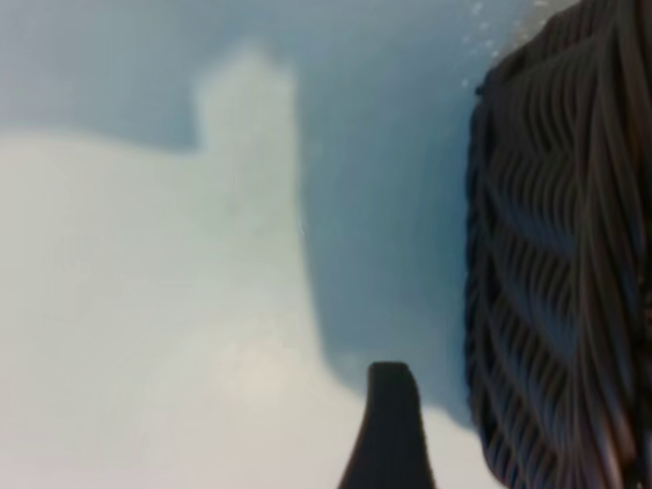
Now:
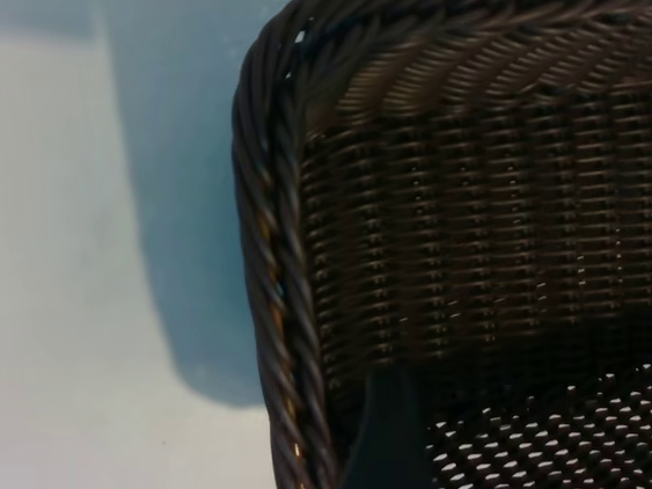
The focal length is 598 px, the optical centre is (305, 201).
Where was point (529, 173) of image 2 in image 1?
out of view
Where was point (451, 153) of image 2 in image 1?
out of view
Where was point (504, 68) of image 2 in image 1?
out of view
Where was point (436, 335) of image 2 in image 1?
out of view
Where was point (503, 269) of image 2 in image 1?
out of view
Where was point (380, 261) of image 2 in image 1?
out of view
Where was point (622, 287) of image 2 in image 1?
out of view
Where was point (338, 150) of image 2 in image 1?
out of view
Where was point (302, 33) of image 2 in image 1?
moved
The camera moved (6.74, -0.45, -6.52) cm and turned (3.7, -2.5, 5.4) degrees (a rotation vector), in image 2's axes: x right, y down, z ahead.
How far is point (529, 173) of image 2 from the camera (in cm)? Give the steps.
In image 1: out of view, so can't triangulate
Depth by eye ≈ 19.5 cm
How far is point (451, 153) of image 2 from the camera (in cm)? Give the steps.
In image 1: out of view, so can't triangulate
Depth by eye ≈ 18.6 cm
